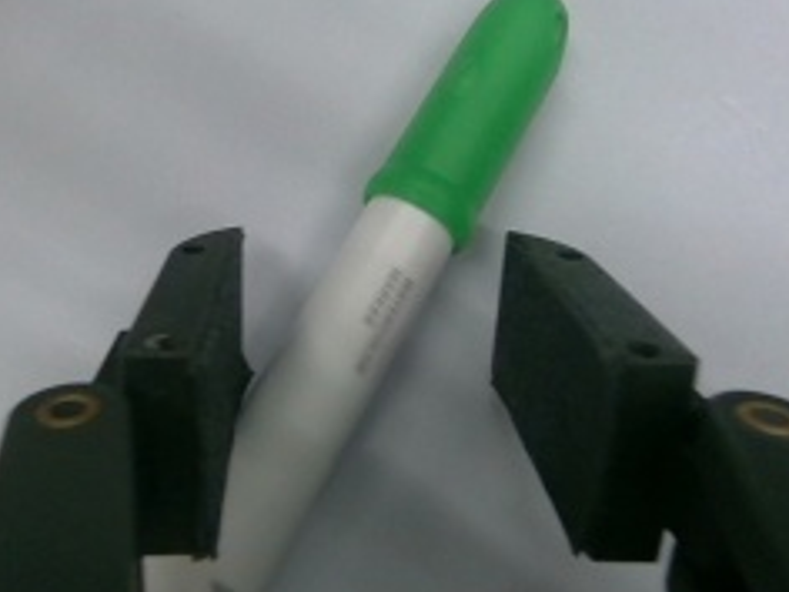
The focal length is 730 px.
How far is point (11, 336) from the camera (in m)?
0.11
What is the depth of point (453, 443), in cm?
10.8
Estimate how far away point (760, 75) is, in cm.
13.1
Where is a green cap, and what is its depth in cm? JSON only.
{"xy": [463, 118], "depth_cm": 11.2}
